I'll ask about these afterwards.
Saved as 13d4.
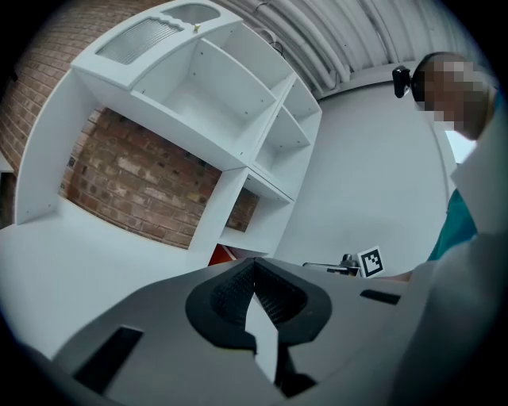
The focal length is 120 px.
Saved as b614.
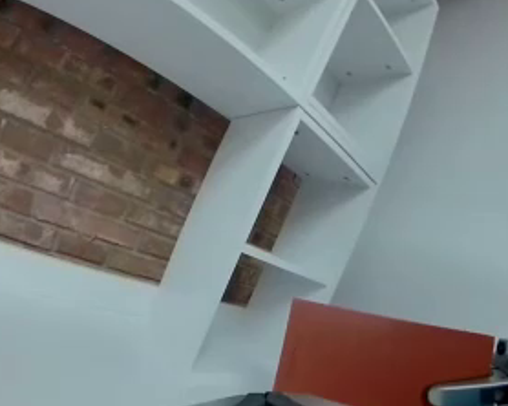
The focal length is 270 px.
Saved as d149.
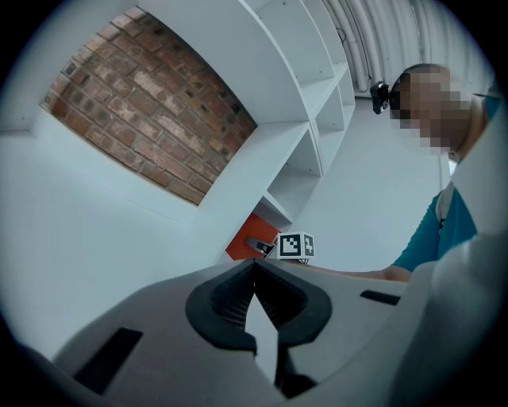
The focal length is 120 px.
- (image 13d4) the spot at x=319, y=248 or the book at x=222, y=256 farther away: spot at x=319, y=248
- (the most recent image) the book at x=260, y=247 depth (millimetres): 335
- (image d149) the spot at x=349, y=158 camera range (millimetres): 696
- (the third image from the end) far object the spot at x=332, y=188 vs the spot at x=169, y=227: spot at x=332, y=188
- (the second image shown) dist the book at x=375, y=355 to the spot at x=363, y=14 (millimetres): 682
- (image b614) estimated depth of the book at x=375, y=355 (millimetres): 259
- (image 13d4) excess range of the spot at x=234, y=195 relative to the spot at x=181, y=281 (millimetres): 309
